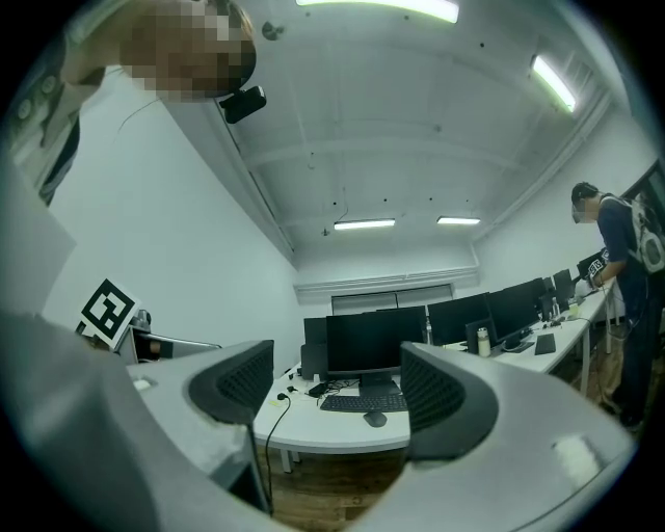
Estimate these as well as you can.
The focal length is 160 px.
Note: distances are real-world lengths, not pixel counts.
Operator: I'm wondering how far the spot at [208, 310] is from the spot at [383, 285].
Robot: 11.5 ft
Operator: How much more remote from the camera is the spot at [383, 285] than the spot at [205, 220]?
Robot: 8.5 ft
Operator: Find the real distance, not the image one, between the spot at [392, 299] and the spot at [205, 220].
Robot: 13.7 ft
